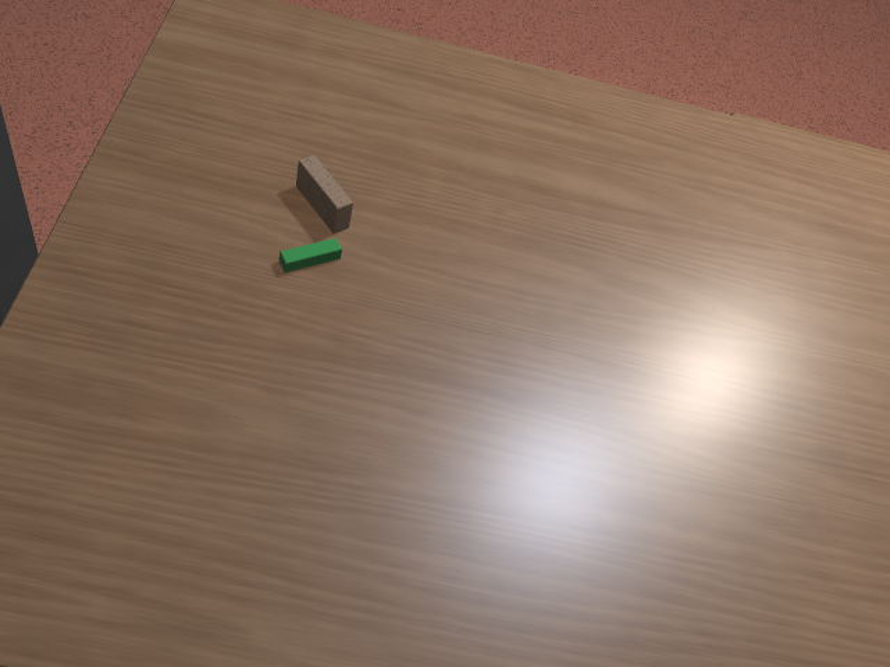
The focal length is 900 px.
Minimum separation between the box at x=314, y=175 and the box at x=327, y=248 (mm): 16 mm
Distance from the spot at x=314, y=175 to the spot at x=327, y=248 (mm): 76 mm
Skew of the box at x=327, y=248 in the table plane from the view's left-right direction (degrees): 27°
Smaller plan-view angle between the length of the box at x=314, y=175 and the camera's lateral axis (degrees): 53°
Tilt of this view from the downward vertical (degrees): 37°
